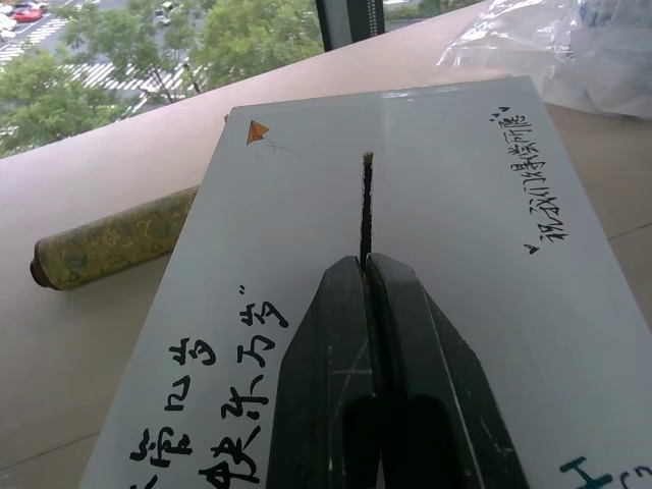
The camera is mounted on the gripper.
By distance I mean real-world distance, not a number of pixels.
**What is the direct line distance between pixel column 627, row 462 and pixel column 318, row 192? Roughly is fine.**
About 10 cm

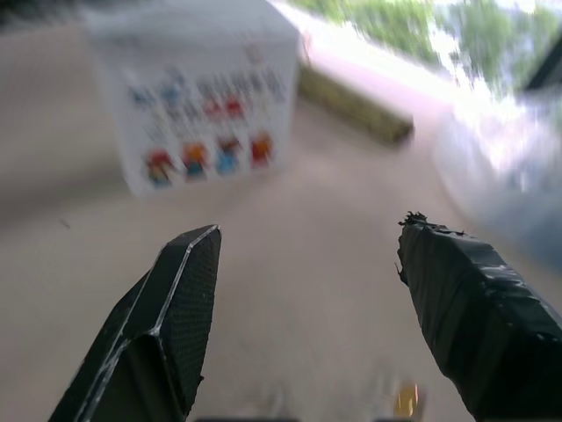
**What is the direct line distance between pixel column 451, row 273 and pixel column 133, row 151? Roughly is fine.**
About 30 cm

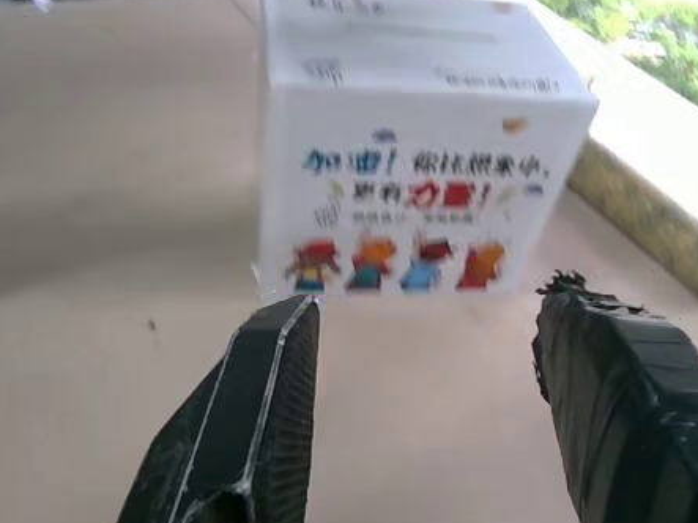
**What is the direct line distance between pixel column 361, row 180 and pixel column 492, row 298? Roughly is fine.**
About 13 cm

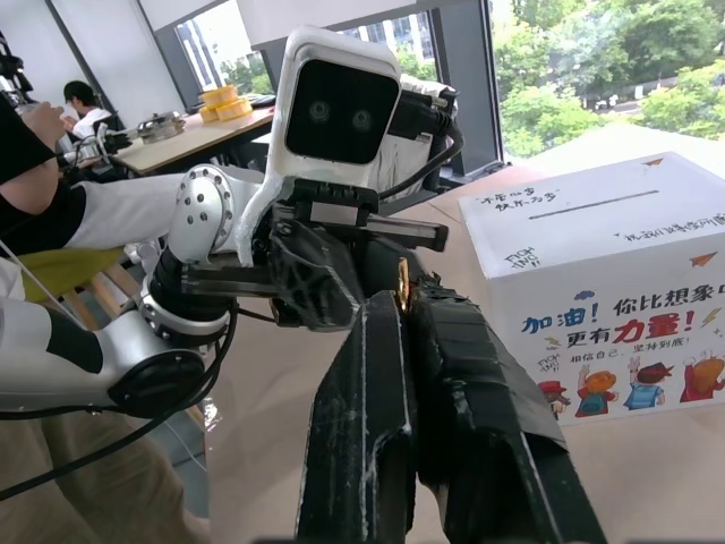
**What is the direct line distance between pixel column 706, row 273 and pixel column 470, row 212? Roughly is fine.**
About 16 cm

